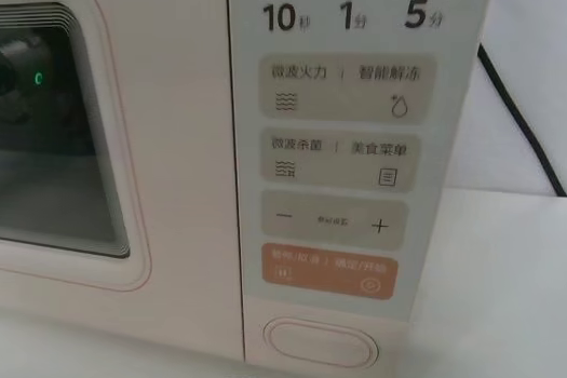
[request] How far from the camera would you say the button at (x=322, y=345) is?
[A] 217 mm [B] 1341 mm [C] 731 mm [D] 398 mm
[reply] A
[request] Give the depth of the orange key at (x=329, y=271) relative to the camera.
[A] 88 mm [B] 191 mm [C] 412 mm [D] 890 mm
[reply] B
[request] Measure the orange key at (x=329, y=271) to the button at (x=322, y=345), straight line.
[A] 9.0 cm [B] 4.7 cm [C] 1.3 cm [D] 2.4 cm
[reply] B
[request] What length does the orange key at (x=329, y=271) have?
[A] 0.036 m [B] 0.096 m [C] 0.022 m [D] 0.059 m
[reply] D
